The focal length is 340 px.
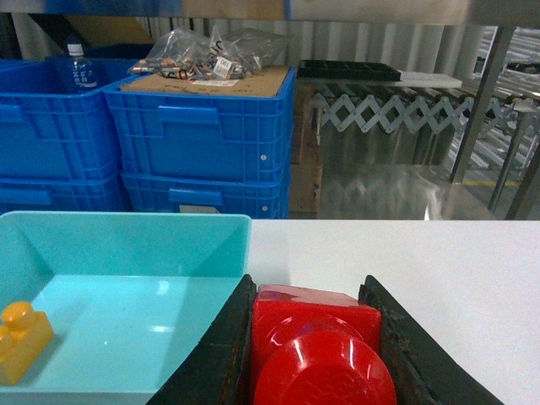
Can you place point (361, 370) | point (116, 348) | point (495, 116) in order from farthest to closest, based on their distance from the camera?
point (495, 116) → point (116, 348) → point (361, 370)

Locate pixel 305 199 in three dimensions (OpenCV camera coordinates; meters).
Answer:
(0.107, -0.037, 1.130)

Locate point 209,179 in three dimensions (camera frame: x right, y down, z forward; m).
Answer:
(-0.123, -0.061, 0.653)

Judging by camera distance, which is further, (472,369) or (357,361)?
(472,369)

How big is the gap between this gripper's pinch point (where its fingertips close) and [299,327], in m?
0.023

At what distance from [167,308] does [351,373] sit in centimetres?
40.4

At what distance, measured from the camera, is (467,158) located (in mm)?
1358

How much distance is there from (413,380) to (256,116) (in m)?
0.555

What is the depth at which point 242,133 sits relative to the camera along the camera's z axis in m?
0.600

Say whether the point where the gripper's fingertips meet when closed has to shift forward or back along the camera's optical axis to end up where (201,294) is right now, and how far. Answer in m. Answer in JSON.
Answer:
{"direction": "forward", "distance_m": 0.346}

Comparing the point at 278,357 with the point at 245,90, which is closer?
the point at 278,357

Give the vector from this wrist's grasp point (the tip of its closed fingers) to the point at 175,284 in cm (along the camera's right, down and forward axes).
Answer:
(-14.2, 7.8, 36.1)

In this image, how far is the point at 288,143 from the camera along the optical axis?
86.1 cm

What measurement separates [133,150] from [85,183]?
4.17 inches

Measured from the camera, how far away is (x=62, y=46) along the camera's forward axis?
1.338 m

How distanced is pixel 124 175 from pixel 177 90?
196 mm

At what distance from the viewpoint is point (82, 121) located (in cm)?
57.9

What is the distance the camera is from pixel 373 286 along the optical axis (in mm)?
97

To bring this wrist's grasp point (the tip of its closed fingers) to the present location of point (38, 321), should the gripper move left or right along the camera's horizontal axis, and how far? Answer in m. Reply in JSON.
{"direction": "left", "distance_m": 0.259}

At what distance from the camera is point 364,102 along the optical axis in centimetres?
147.4

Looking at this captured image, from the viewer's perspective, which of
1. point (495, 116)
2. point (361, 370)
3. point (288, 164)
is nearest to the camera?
point (361, 370)

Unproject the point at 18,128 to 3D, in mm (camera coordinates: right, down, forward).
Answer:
(-438, -142, 583)

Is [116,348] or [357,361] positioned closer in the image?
[357,361]

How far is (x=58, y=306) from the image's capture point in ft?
1.400

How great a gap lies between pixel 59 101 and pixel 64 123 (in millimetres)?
37

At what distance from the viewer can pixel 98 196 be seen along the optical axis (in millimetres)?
647

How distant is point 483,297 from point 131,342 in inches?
18.37
